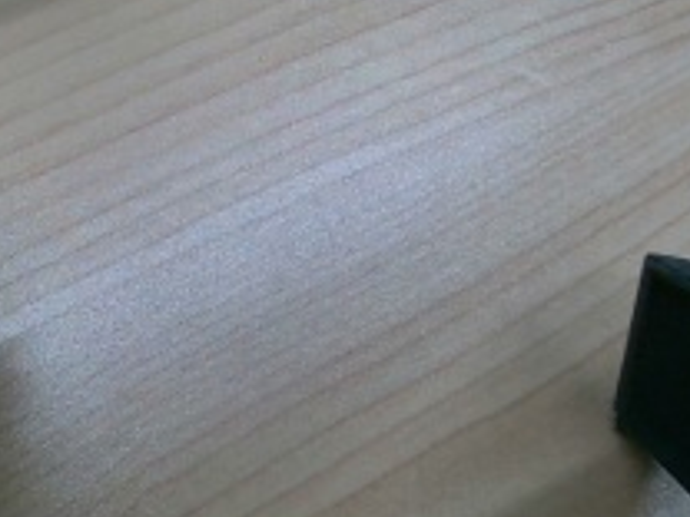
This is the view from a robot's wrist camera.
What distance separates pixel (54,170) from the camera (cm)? approximately 11.0 cm
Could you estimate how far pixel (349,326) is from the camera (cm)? approximately 10.7 cm
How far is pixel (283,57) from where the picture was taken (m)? approximately 0.127 m
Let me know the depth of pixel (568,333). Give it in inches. approximately 4.4 in
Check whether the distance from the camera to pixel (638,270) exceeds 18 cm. no
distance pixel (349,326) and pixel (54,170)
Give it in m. approximately 0.053 m
